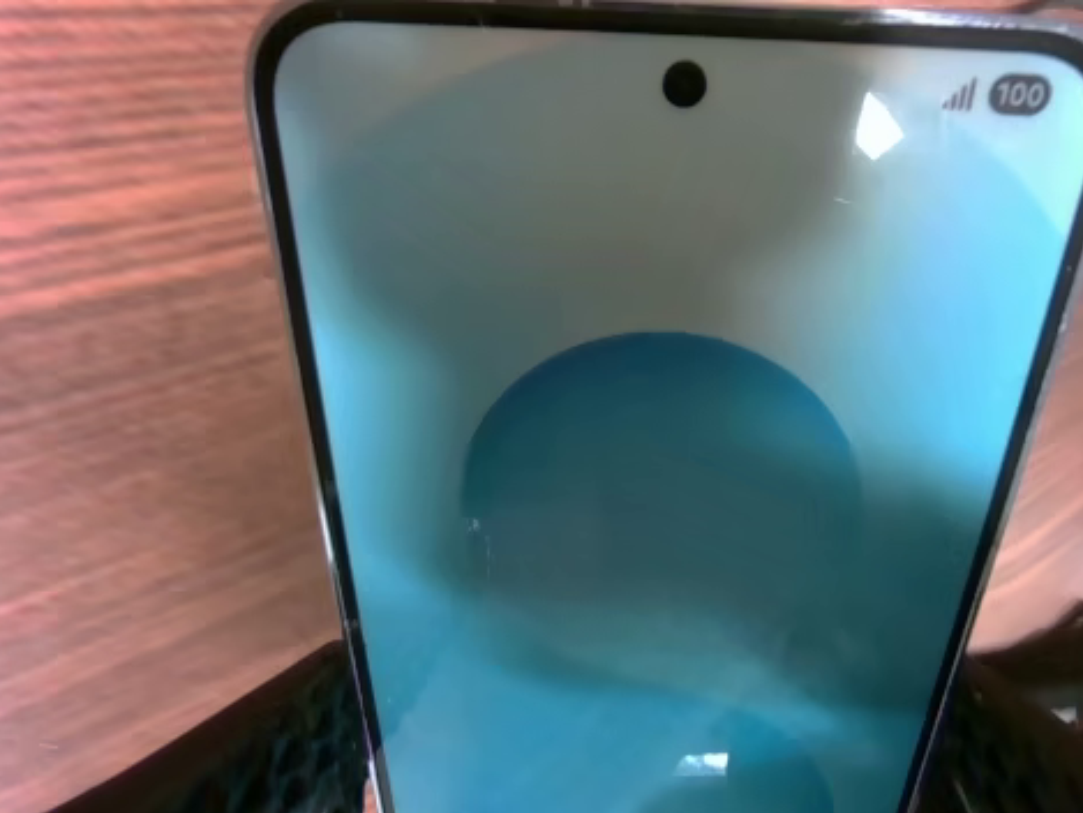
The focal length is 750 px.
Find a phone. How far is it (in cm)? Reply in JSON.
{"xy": [682, 239], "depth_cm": 6.8}
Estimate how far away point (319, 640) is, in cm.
15.6
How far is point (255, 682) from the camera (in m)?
0.150
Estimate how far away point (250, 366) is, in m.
0.130
